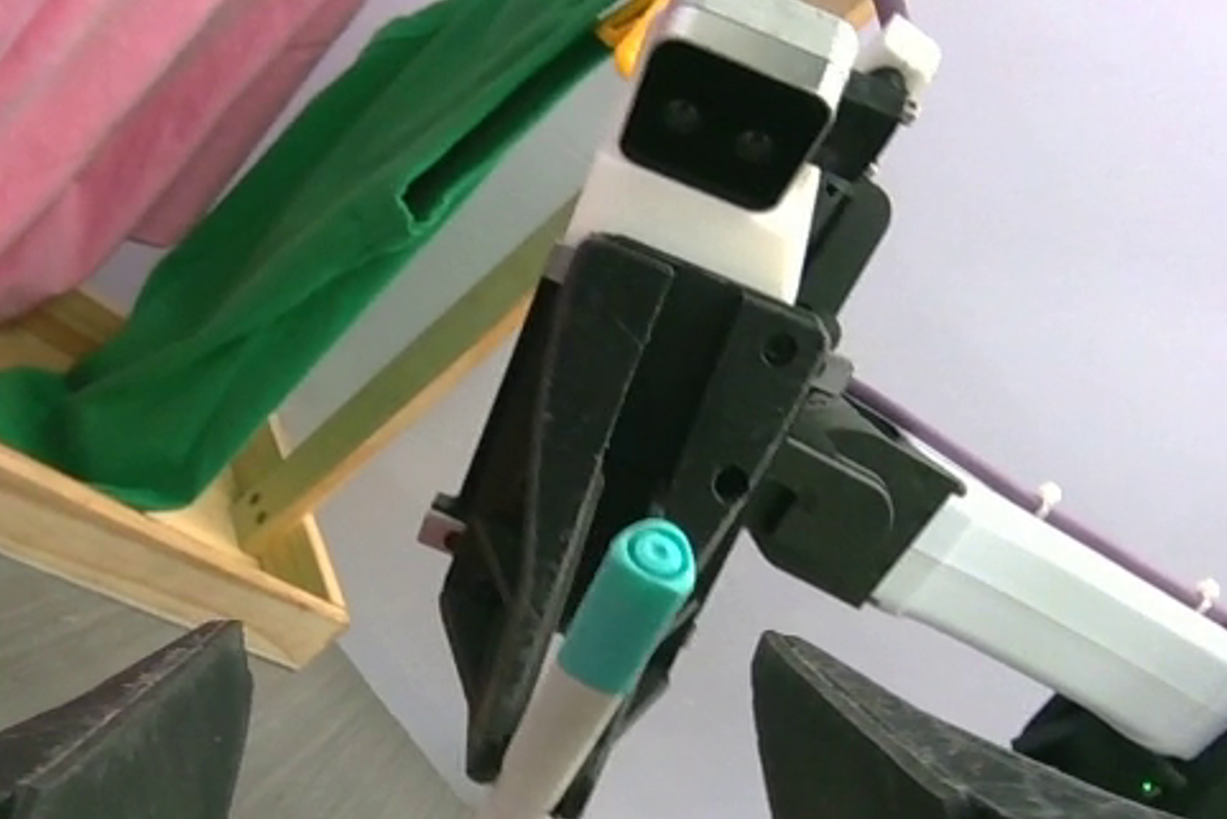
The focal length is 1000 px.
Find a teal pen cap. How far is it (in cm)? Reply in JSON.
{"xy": [641, 588], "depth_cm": 13.9}
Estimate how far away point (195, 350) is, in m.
0.528
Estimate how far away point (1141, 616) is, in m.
0.381
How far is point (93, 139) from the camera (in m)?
0.492
